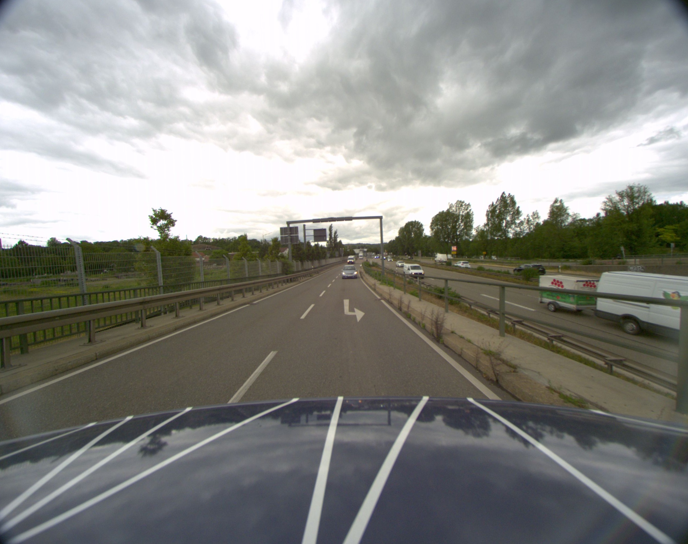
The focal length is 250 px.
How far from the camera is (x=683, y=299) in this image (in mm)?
10598

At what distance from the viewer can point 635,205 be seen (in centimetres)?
4150

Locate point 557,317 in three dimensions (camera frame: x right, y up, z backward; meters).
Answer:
(12.14, -2.59, -14.64)

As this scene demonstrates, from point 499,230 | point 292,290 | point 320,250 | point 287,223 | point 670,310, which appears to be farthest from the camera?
point 499,230

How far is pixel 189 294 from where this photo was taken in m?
9.47

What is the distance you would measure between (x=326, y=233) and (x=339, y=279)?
19095mm

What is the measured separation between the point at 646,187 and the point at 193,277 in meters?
65.0

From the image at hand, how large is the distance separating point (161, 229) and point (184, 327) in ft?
19.8

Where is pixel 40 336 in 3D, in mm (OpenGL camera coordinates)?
(-5139, -1091, -4178)

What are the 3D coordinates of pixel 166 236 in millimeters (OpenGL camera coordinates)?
(-7784, 1545, -10833)

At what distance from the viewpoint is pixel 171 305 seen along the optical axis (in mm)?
7417

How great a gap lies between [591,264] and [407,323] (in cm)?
5216

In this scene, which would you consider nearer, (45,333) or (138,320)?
(45,333)

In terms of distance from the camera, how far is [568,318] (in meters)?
14.4

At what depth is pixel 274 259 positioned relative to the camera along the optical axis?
25.8 metres

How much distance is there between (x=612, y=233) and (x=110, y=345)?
76.6 metres

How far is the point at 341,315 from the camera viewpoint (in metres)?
8.82

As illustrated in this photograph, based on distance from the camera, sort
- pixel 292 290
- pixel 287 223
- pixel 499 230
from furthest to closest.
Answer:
1. pixel 499 230
2. pixel 287 223
3. pixel 292 290

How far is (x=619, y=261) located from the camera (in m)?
32.1

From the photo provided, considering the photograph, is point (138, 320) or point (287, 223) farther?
point (287, 223)

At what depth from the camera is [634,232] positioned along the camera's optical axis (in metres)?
42.3

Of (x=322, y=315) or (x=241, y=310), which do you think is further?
(x=241, y=310)

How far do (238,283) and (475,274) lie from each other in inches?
1345
